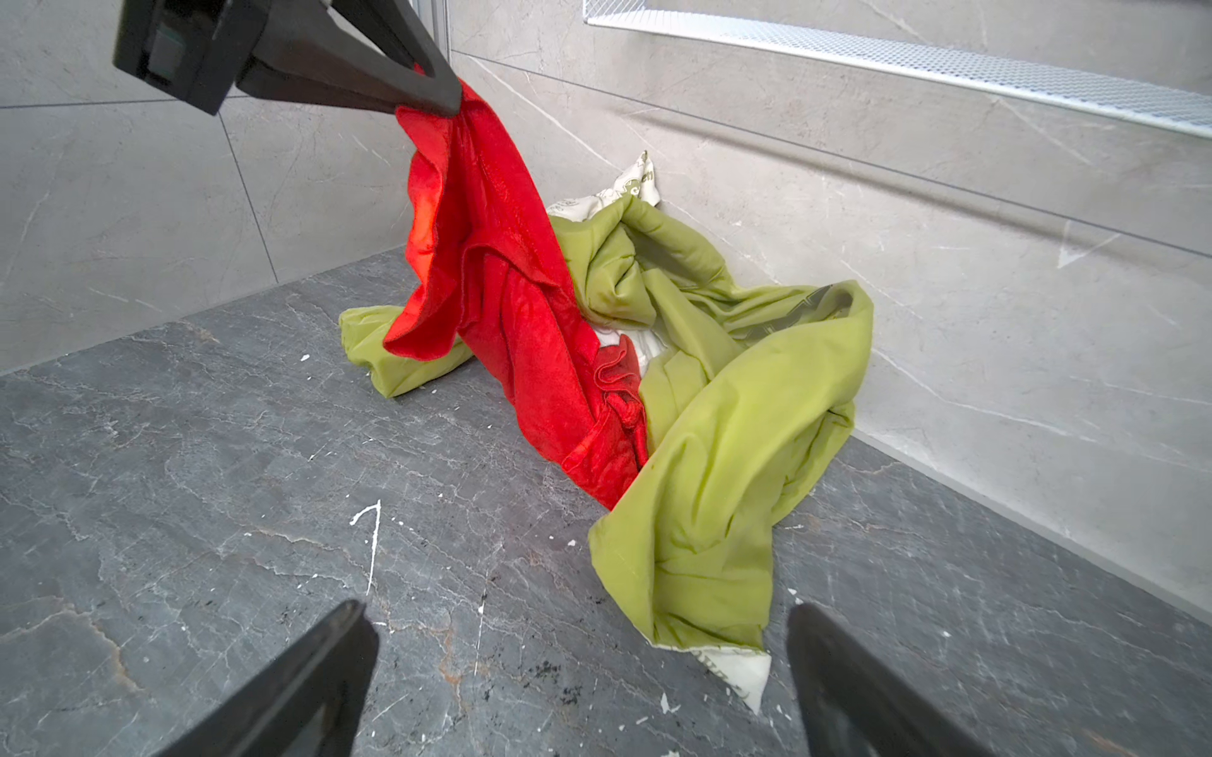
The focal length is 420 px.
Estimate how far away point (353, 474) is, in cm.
35.0
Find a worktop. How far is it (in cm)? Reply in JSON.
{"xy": [196, 459], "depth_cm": 34.4}
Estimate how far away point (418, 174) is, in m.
0.199
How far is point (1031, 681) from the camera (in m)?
0.295
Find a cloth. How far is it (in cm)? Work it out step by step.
Location: (505, 295)
Endpoints: (417, 360), (569, 271)
Size in the image = sqrt((569 - 417)^2 + (360 - 271)^2) = 176 px
True size ≈ 9.8 cm
Distance = focal length * true size / size in the image = 420 * 9.8 / 176 = 23.4 cm
